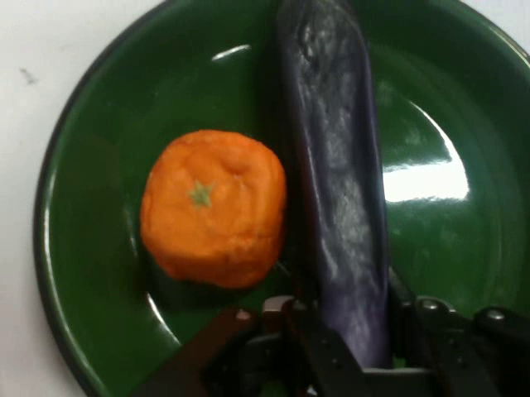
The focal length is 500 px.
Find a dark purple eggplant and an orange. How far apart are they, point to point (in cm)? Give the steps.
Dark purple eggplant: at (328, 88), depth ≈ 19.2 cm
Orange: at (212, 211), depth ≈ 19.4 cm
Offset in the image plane ≈ 6.5 cm
Depth offset = 19.4 - 19.2 = 0.2 cm
Distance = √(offset in the image plane² + depth offset²) = √(6.5² + 0.2²) = 6.5 cm
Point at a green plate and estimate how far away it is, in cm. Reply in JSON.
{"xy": [194, 66], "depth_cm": 24.2}
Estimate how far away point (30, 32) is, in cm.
25.2
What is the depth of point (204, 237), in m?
0.192
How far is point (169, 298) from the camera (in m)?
0.223
